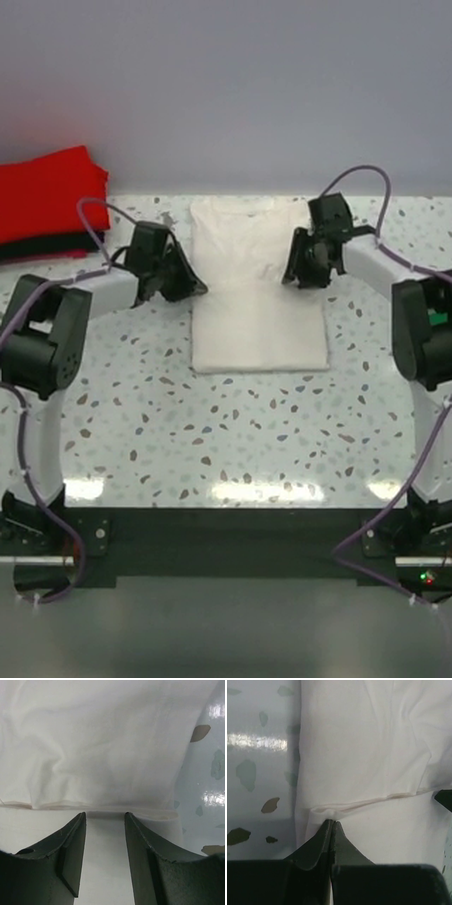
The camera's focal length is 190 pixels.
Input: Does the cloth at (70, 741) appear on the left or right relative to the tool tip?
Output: left
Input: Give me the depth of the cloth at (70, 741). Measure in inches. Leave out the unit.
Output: 5.7
